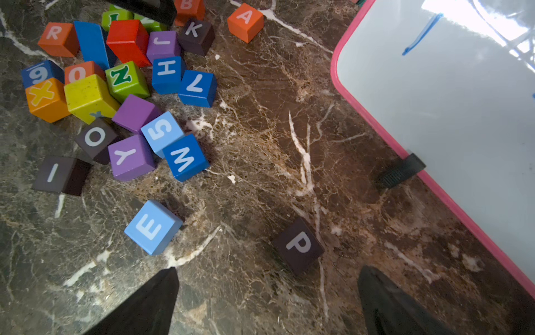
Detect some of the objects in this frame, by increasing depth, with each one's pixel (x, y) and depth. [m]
black letter block: [298, 246], 0.143 m
light blue block: [153, 228], 0.148 m
black letter block: [56, 174], 0.161 m
light blue block: [185, 158], 0.164 m
purple letter block: [131, 158], 0.164 m
yellow block: [88, 98], 0.165 m
light blue block: [164, 130], 0.172 m
yellow block: [46, 99], 0.177 m
purple letter block: [135, 112], 0.177 m
green letter block: [124, 80], 0.182 m
red block: [128, 39], 0.184 m
light blue block: [197, 88], 0.184 m
light blue block: [168, 73], 0.190 m
light blue block: [92, 37], 0.197 m
purple letter block: [165, 44], 0.201 m
orange letter block: [57, 39], 0.204 m
orange letter block: [247, 21], 0.208 m

